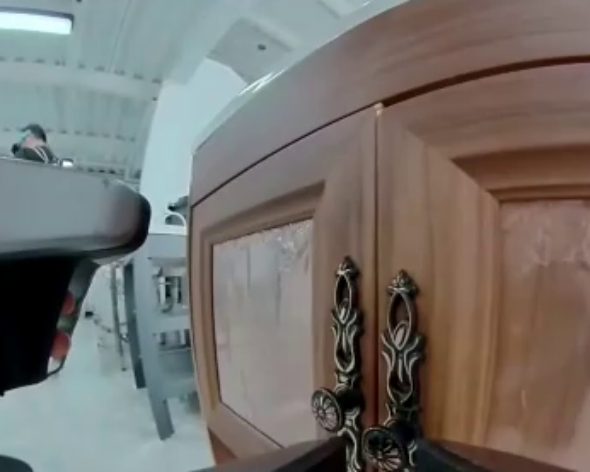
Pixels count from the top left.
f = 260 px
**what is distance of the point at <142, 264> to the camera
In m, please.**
0.988 m

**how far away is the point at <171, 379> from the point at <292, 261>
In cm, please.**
117.3 cm

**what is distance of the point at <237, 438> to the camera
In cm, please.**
23.3 cm

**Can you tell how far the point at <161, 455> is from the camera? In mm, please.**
759 mm

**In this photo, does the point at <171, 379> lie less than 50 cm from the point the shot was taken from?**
no

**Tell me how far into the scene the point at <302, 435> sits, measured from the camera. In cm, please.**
16.3 cm

